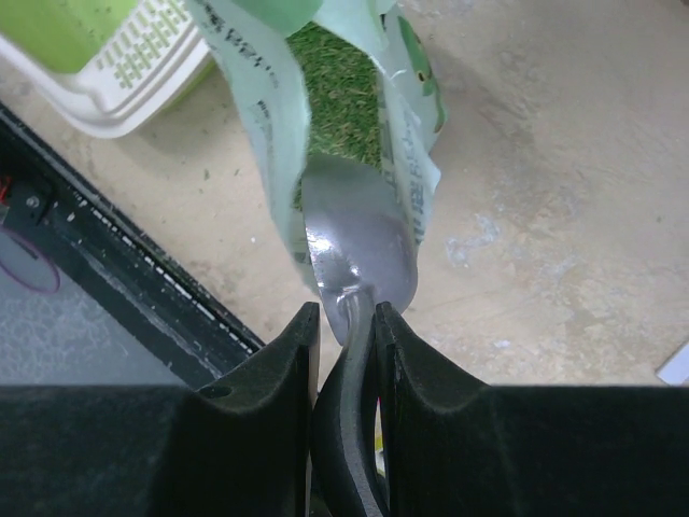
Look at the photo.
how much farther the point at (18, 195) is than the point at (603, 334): 132 millimeters
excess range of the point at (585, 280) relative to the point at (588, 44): 54 millimeters
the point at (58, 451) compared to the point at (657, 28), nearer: the point at (58, 451)
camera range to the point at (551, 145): 382 millimeters
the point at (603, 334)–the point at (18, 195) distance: 719 millimeters
